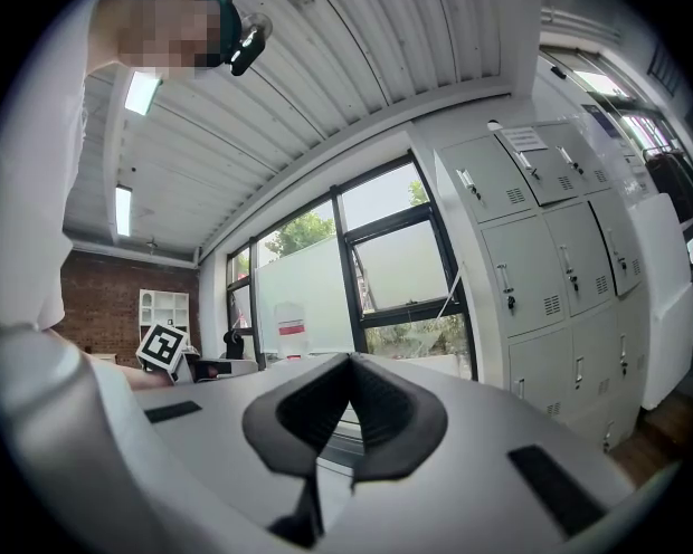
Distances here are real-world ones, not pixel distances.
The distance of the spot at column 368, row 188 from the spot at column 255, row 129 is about 136 cm.
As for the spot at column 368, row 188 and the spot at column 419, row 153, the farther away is the spot at column 368, row 188.
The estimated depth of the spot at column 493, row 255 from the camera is 52 cm.
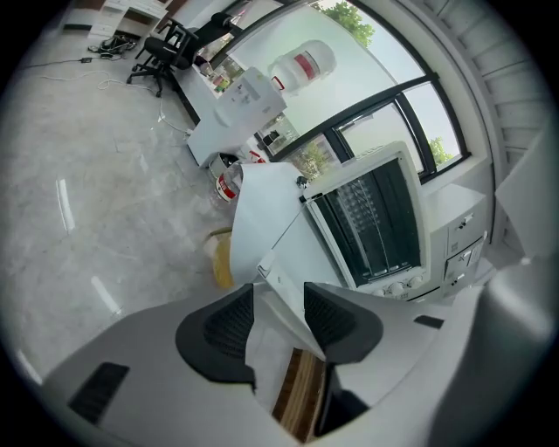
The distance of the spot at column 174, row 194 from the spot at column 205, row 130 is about 56 cm.
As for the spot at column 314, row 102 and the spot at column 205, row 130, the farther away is the spot at column 314, row 102.
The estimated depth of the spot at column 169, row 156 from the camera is 79 cm.
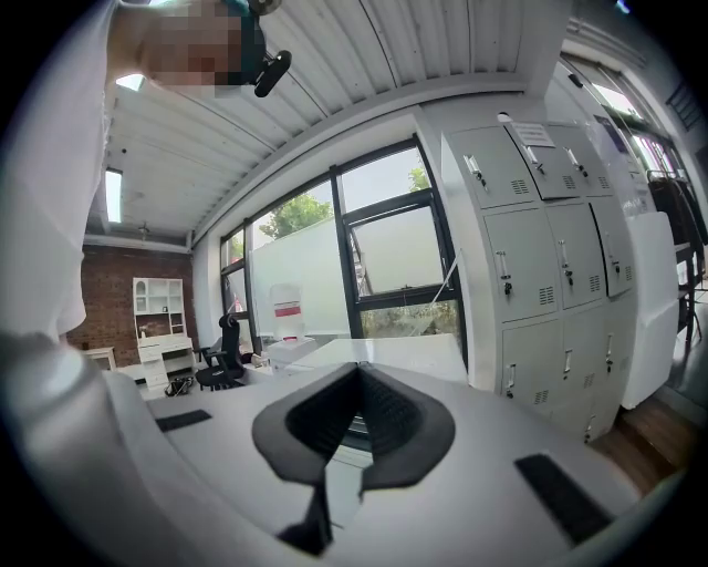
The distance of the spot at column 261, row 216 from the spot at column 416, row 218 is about 223 cm.
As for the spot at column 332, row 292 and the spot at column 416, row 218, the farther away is the spot at column 332, row 292.
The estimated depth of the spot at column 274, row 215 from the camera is 221 cm.
